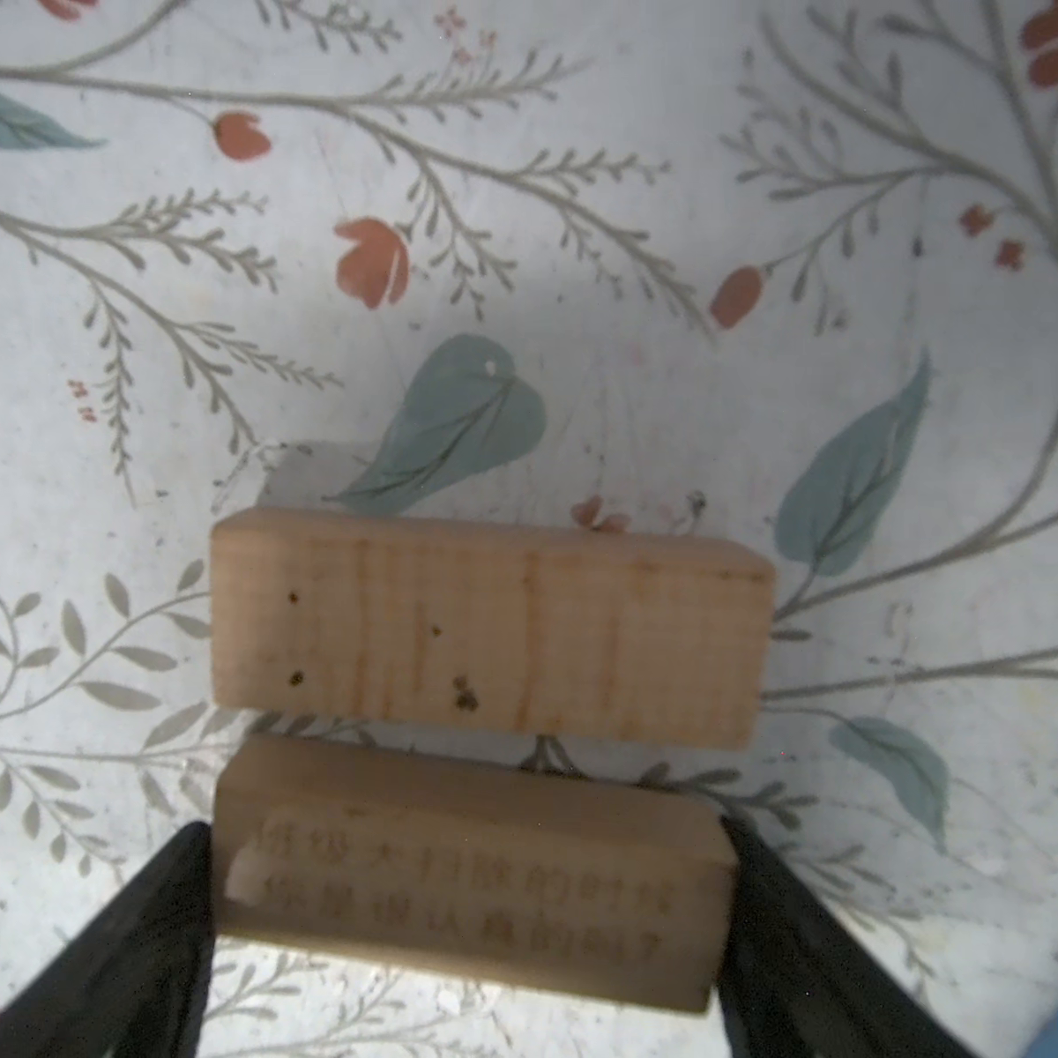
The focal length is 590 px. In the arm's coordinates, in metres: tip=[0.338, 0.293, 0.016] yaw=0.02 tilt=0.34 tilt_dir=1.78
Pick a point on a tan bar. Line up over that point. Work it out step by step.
Tan bar: at (466, 906)
Spot straight below the gripper: (460, 854)
Offset right in the image ≈ 0.002 m
Offset up in the image ≈ 0.004 m
Image right, in the arm's axes = (cos(yaw), sin(yaw)) = (cos(0.02), sin(0.02)) = (1.000, 0.020)
Image up, in the arm's axes = (-sin(yaw), cos(yaw)) = (-0.020, 1.000)
Move = offset right × image right + offset up × image up = 0.002 × (1.000, 0.020) + 0.004 × (-0.020, 1.000) = (0.002, 0.004) m
New position = tip + move = (0.338, 0.293) + (0.002, 0.004) = (0.340, 0.297) m
Length of the move = √(0.002² + 0.004²) = 0.004 m
Lined up already (within 0.02 m)? 0.004 < 0.02, so yes
